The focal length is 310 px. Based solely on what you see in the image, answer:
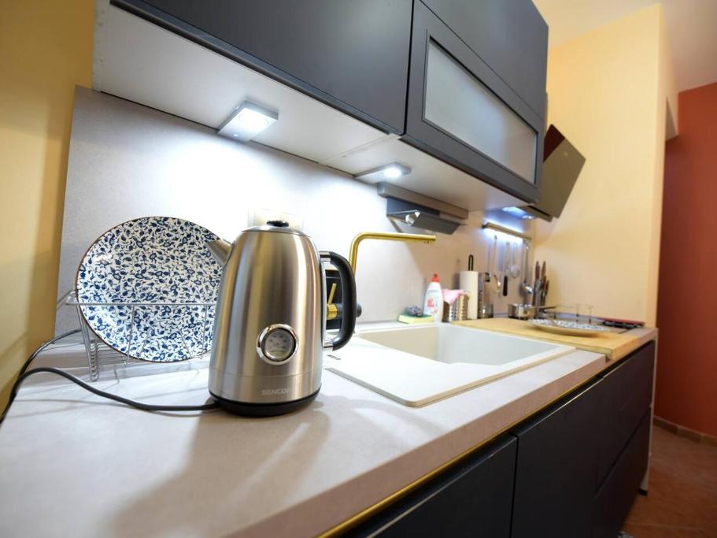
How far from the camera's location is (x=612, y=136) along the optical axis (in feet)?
6.08

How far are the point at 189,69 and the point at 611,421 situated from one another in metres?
1.38

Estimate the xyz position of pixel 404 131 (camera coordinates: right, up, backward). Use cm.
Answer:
(10, 31, -69)

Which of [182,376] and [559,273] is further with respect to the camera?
[559,273]

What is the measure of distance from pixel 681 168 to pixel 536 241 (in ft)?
4.54

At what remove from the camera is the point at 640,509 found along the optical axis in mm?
1495

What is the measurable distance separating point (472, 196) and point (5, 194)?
50.0 inches

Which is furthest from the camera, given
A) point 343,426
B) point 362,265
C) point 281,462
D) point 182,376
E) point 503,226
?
point 503,226

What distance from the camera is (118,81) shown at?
555mm

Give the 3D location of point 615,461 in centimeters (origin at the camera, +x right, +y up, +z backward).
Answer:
(85, -64, -105)

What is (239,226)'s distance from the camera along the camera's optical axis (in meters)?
0.77

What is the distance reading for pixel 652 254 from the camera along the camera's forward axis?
1.76 meters

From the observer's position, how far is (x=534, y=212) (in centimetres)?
159

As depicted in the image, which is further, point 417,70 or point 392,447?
point 417,70

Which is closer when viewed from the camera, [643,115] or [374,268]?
[374,268]

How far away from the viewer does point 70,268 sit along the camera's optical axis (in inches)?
22.3

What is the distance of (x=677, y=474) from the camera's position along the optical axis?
1790 mm

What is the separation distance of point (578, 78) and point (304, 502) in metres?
2.66

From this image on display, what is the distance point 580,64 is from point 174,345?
2670mm

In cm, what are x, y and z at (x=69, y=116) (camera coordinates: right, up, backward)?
(-56, 29, -58)

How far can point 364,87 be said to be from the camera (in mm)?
616

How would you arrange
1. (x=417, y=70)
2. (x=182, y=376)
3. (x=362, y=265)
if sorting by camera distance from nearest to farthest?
(x=182, y=376) → (x=417, y=70) → (x=362, y=265)

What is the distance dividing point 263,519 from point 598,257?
223 cm
